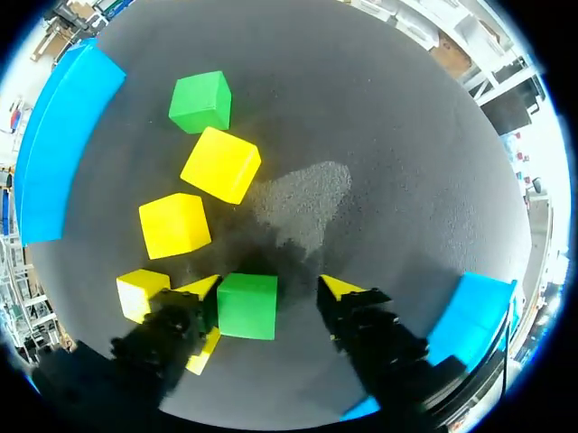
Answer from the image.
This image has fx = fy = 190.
Prompt: From the camera's viewpoint, is pixel (305, 133) closer in than the green cube at pixel (246, 306)? Yes or no?
Response: no

Prompt: What distance separates the green cube at pixel (246, 306) from pixel (270, 111)? Report lengths in cm. Number only.
Response: 11.1

Prompt: Estimate the distance between the camera and pixel (439, 186). Report lengths in cm. Number only.
Response: 10.3

Prompt: Next: pixel (214, 97) or pixel (317, 194), which is closer to the camera?
Response: pixel (214, 97)

Prompt: i need the depth for pixel (270, 111)
Report lengths in cm. Number only.
Response: 10.9

Prompt: Estimate depth: pixel (235, 273). Report lengths in cm. Number only.
Response: 10.6

Prompt: What's the distance to pixel (132, 112) from the camera position? Report lengths in cm. Number only.
Response: 11.5

Prompt: I want to know how far pixel (317, 194) is from pixel (235, 273). Report lengths in cm. Number only.
Response: 6.6

